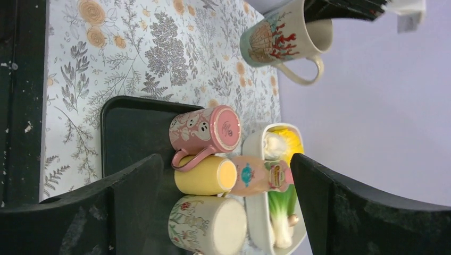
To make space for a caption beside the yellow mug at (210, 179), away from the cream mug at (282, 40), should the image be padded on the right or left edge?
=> Left
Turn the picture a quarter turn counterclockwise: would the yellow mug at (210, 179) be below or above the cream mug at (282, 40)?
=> Below
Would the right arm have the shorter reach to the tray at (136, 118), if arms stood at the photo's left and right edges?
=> No
